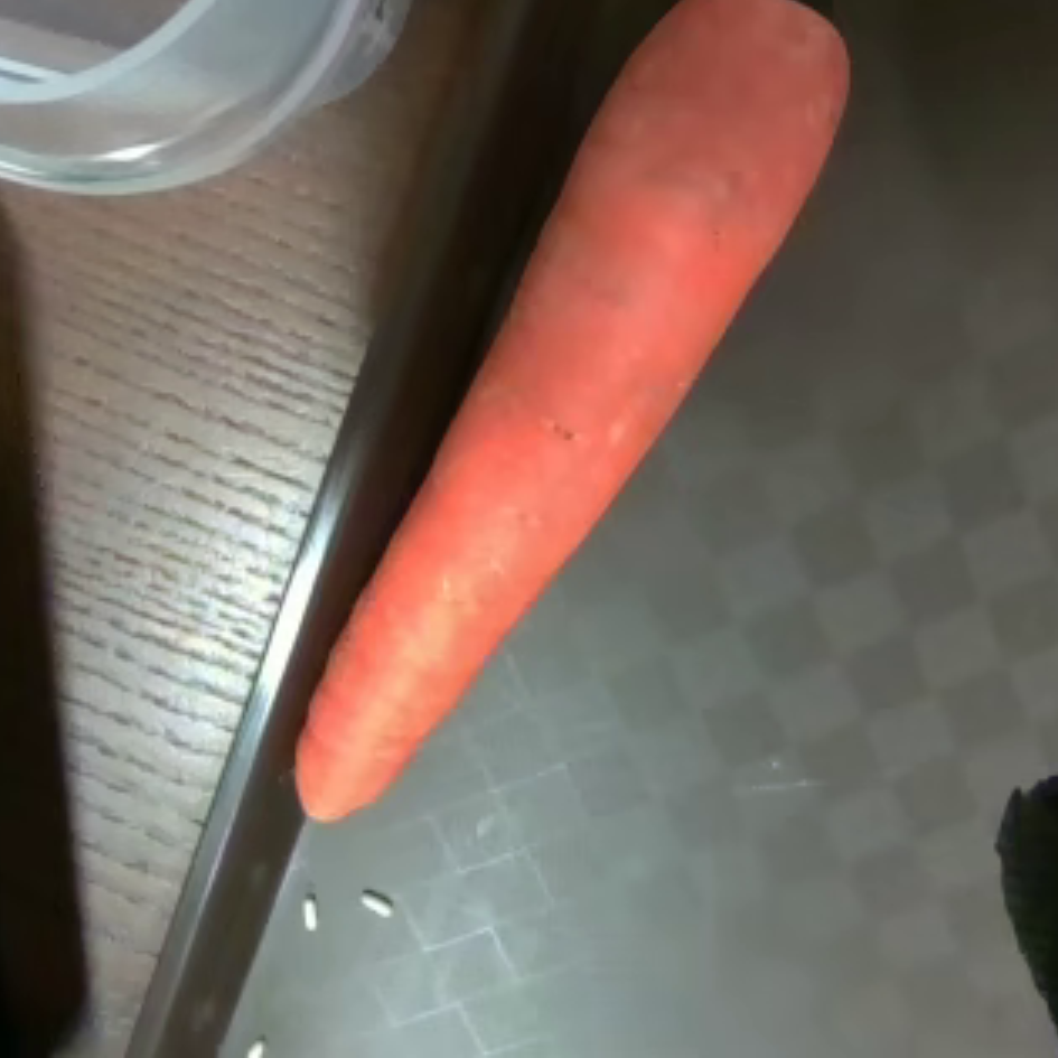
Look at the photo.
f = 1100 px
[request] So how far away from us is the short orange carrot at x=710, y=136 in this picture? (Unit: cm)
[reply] About 13.5 centimeters.
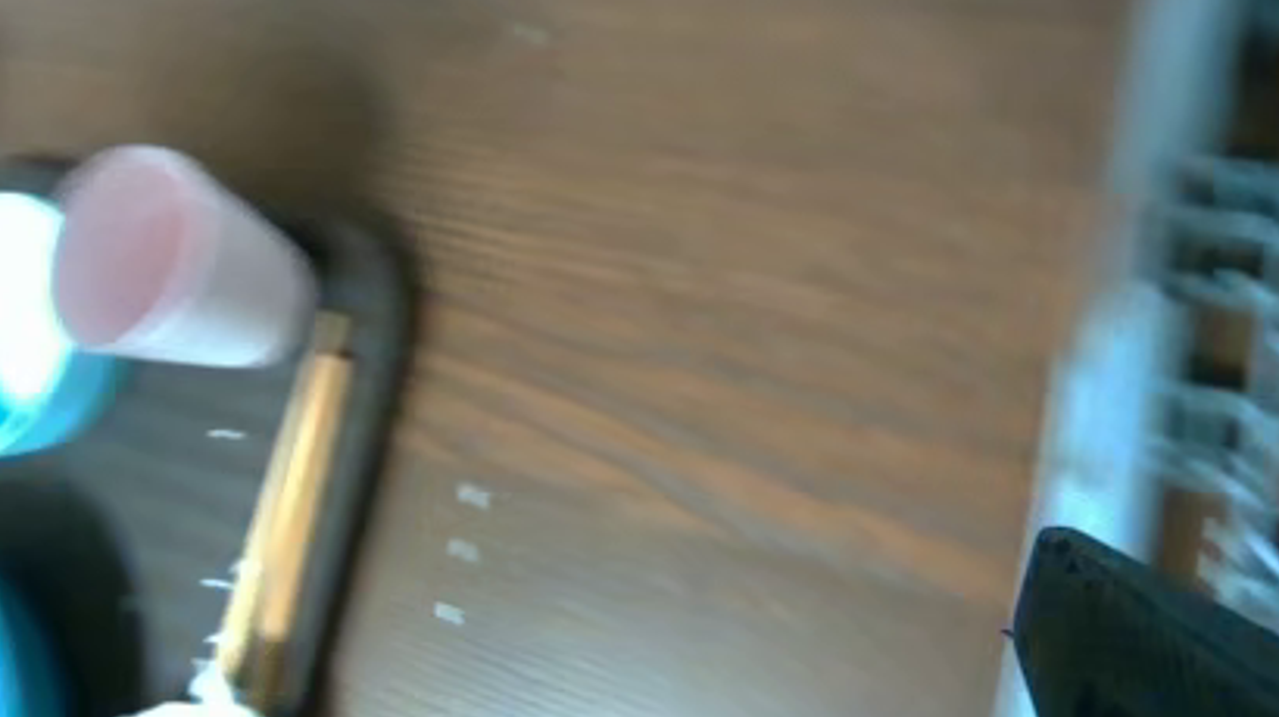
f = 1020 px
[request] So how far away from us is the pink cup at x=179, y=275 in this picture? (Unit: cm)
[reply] About 36.3 centimeters.
